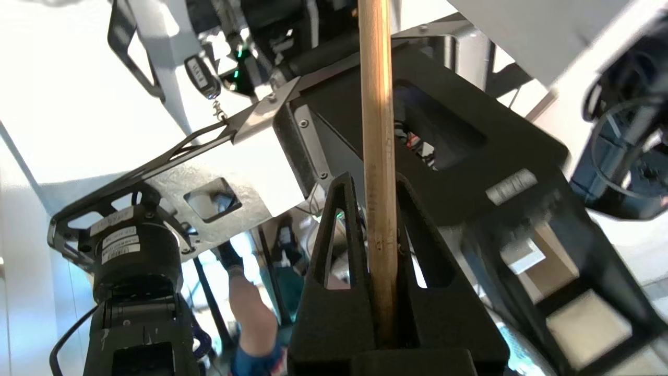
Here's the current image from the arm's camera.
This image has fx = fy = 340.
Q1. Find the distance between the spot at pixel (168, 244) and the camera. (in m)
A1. 0.387 m

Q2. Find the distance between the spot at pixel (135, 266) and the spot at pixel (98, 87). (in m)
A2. 0.745 m

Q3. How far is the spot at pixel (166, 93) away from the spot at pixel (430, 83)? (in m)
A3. 0.545 m

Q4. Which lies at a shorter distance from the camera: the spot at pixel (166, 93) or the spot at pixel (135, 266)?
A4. the spot at pixel (135, 266)

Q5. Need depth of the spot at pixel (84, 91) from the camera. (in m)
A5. 0.858 m

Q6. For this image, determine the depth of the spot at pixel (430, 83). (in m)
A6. 0.351 m

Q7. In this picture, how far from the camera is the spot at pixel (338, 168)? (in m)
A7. 0.409 m

